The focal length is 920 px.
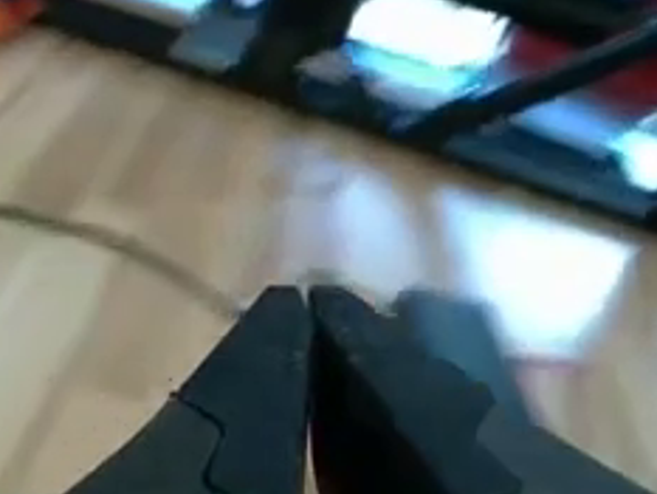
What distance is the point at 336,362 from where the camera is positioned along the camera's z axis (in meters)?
0.092

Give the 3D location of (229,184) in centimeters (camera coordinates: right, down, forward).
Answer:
(-7.3, -4.5, 65.3)

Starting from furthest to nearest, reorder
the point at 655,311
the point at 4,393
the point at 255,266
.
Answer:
the point at 655,311 > the point at 255,266 > the point at 4,393

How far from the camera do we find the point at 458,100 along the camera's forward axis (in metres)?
0.838

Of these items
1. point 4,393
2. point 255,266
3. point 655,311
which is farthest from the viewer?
point 655,311

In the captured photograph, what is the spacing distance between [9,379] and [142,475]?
15.07 inches

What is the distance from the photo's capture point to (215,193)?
2.094 ft

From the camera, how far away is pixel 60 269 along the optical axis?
501 mm

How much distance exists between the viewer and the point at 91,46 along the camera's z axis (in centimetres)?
77.9

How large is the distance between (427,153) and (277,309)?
0.741 m

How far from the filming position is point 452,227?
722 mm

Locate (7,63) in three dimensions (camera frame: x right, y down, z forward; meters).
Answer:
(-0.257, -0.146, 0.696)

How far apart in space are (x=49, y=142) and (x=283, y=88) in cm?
24.3

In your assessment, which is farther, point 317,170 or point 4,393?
point 317,170

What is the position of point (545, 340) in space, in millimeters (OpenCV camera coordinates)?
(141, 60, 630)

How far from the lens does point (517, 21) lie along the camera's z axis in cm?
126.6

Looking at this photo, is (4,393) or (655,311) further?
(655,311)

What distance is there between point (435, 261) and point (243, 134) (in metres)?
0.189

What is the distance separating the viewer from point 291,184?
0.687 m

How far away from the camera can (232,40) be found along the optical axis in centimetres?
82.1

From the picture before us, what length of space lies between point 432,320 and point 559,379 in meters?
0.104

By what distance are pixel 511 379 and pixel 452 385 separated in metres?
0.490
